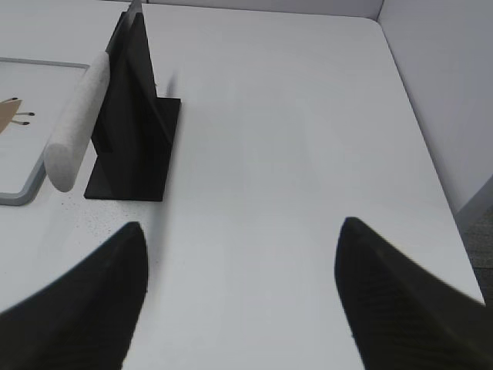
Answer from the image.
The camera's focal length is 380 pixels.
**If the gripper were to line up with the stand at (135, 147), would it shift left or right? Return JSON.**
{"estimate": "left"}

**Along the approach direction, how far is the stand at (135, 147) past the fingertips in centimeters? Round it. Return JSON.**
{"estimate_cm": 27}

